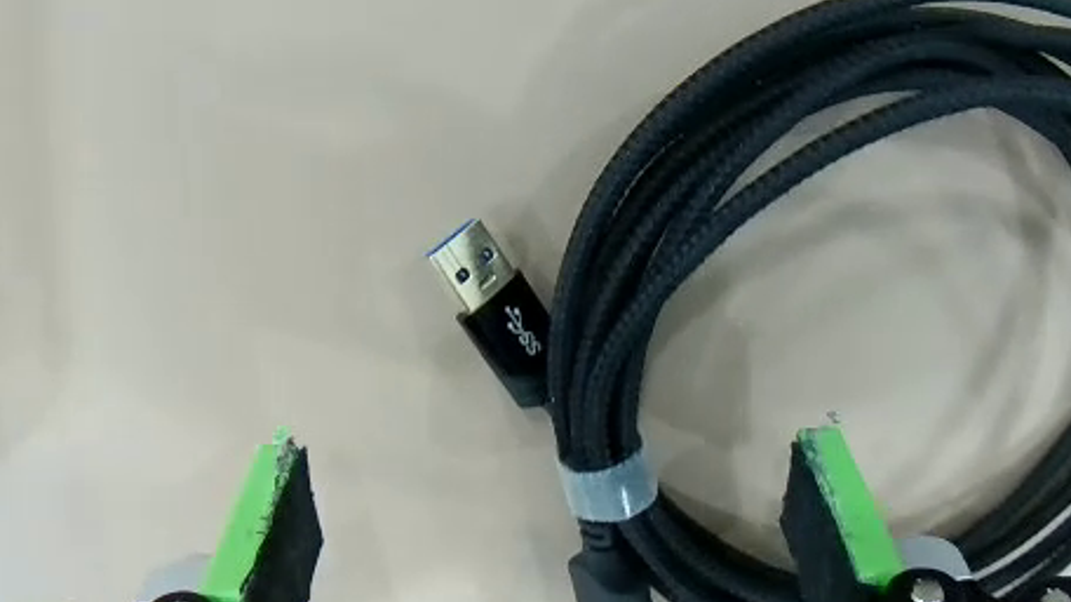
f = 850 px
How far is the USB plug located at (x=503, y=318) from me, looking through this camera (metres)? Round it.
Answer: 0.15 metres
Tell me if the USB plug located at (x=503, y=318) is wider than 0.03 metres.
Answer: no
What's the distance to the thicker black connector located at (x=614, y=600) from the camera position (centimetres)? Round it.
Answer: 15 centimetres
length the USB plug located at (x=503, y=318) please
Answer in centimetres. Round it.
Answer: 3 centimetres
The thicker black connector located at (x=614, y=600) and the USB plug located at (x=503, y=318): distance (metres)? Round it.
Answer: 0.06 metres
